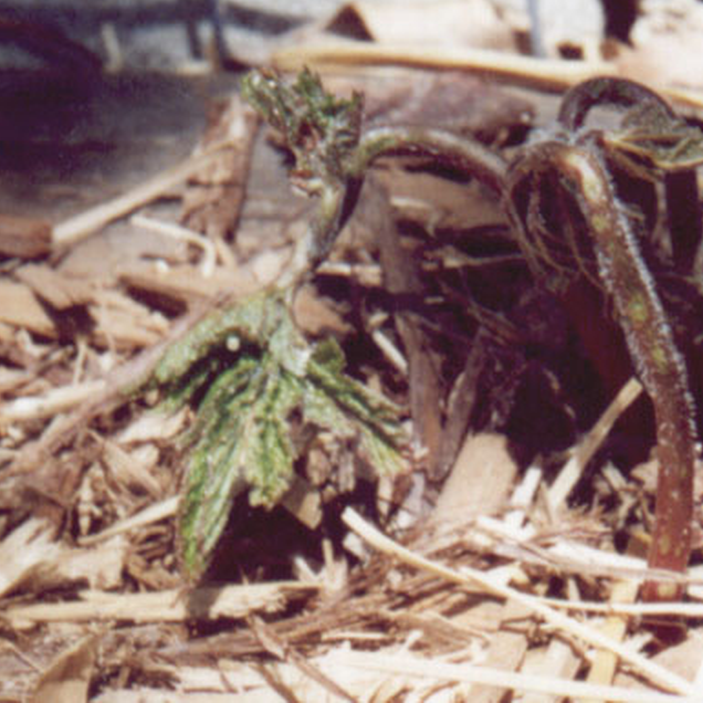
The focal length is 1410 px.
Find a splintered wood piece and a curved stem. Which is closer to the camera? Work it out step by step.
Splintered wood piece: at (221, 172), depth ≈ 41.7 cm
Curved stem: at (640, 344), depth ≈ 27.8 cm
Comparison: 27.8 < 41.7
Closer to the camera: curved stem
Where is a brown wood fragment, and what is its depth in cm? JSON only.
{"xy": [409, 322], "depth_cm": 35.8}
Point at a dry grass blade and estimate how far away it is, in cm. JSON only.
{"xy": [524, 601], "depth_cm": 30.1}
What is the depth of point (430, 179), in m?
0.40
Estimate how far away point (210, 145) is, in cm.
42.9
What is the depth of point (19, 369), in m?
0.37
